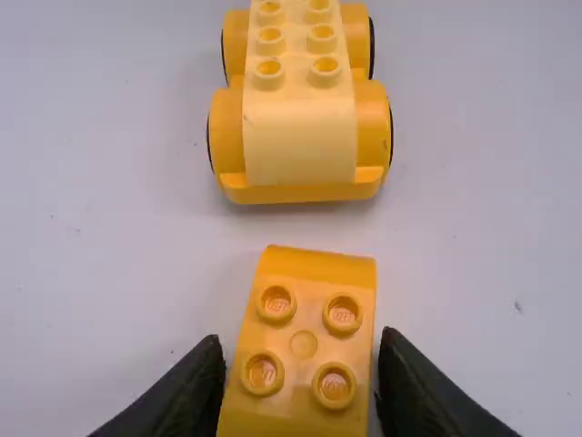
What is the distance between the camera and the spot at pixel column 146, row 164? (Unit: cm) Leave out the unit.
13.8

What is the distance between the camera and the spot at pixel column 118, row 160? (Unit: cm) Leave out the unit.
14.0

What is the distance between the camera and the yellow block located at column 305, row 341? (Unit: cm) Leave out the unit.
8.2

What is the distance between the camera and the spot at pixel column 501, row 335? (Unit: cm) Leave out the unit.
10.1

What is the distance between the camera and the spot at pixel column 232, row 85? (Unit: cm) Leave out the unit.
11.6

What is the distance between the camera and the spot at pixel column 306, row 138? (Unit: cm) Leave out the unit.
9.9

